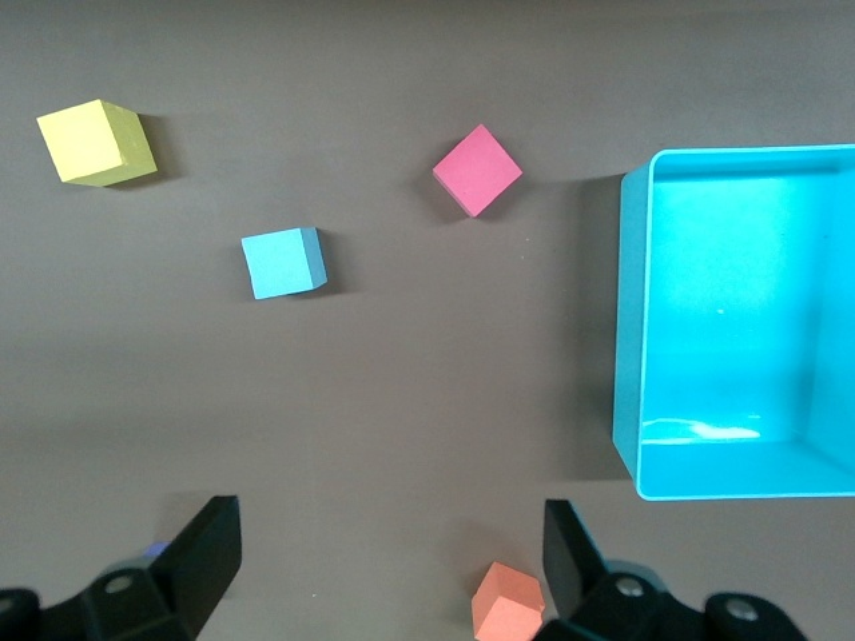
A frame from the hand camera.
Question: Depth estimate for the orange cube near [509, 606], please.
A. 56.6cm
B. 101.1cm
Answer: A

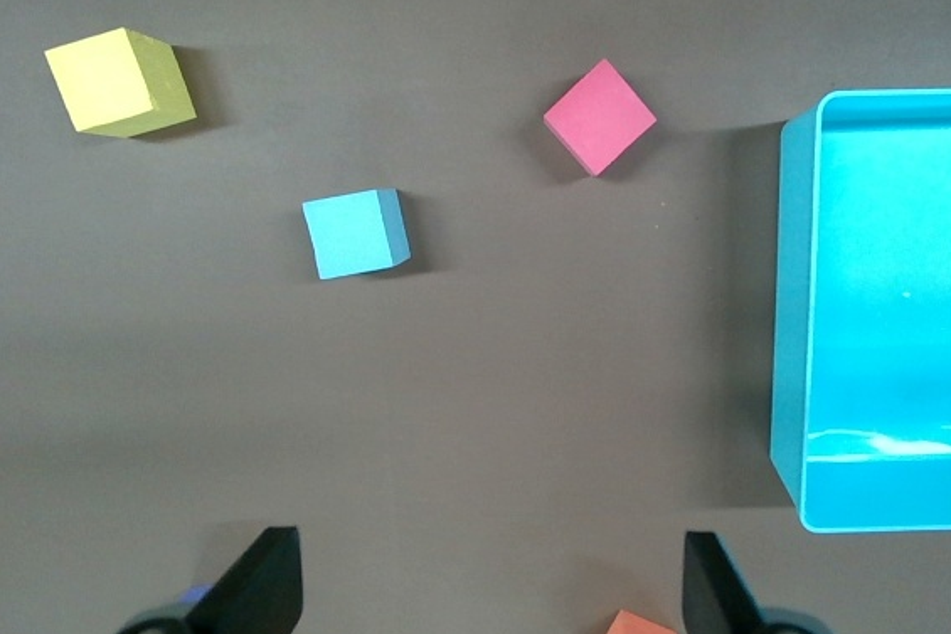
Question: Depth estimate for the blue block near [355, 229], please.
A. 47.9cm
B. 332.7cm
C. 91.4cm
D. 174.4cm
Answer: A

